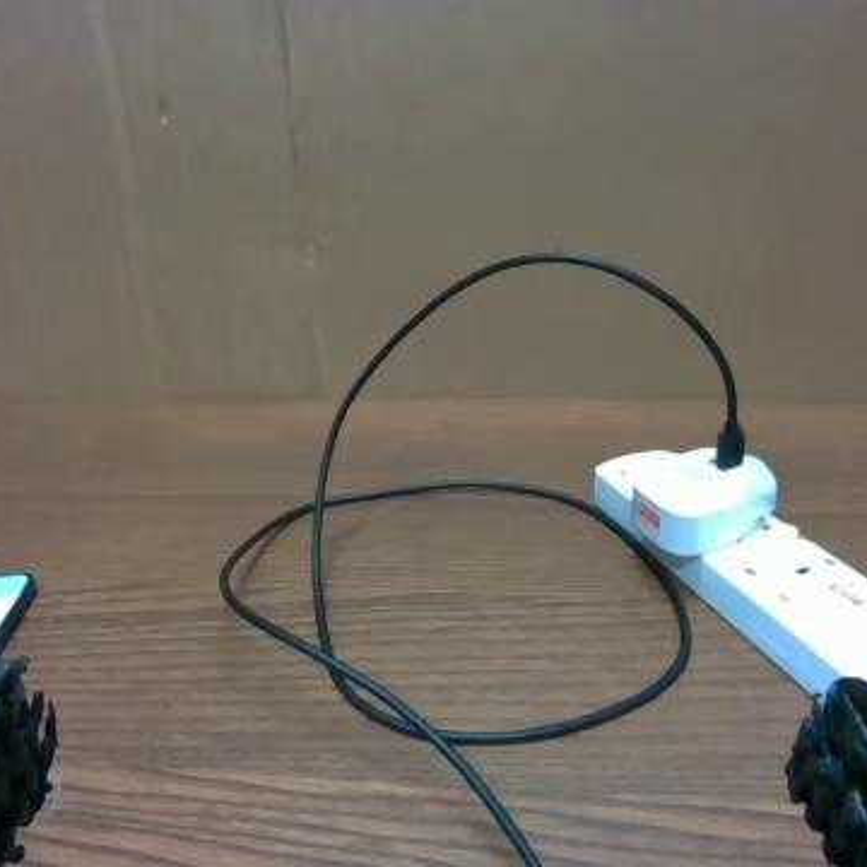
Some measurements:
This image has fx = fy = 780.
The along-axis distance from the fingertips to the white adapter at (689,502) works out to 0.260 meters.
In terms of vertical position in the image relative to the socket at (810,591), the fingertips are further down.
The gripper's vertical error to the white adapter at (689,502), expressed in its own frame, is 0.118 meters down.
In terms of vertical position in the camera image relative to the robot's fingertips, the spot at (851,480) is further up.
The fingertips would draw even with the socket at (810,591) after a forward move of 0.222 meters.
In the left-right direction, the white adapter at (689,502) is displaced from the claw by 0.119 meters right.
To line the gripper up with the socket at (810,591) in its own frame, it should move 0.167 meters right and 0.143 meters down.
